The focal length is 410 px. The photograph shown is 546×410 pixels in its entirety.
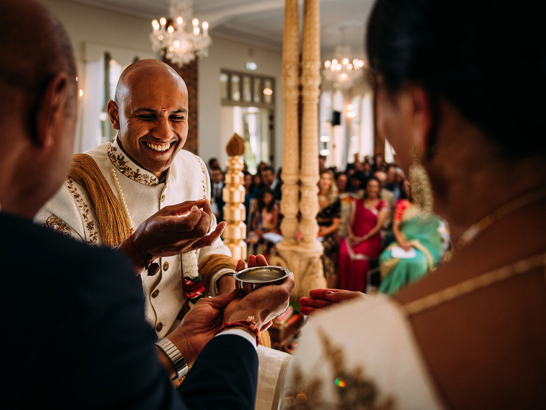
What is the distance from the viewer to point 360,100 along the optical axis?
13742mm

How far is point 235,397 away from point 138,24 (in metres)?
9.16

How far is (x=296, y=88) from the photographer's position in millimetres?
4160

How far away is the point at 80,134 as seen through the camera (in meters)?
8.11

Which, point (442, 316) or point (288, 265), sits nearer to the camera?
point (442, 316)

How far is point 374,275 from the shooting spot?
5.04 m

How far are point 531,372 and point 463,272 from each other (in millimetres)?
134

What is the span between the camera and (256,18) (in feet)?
30.2

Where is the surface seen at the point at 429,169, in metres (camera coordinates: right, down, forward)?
(0.25, -0.06, 0.64)

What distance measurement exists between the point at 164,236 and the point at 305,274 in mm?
3072

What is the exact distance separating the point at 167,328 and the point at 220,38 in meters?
9.74

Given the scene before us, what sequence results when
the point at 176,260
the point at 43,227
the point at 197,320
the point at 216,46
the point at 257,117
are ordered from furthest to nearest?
the point at 257,117
the point at 216,46
the point at 176,260
the point at 197,320
the point at 43,227

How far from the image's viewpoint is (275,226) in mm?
5758

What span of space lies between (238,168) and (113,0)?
6.79m

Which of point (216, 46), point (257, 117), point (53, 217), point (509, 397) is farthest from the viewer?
point (257, 117)

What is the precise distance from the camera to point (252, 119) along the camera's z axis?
12.0 metres

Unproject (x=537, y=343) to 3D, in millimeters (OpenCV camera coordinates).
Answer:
(305, 159, 467)

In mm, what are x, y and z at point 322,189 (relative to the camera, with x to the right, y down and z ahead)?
(685, -213, 5630)

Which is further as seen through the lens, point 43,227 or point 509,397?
point 43,227

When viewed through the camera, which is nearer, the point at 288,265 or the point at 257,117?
the point at 288,265

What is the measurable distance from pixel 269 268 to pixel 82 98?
8.05 m

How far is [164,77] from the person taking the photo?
1.47m

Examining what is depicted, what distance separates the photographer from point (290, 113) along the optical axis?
13.7 ft
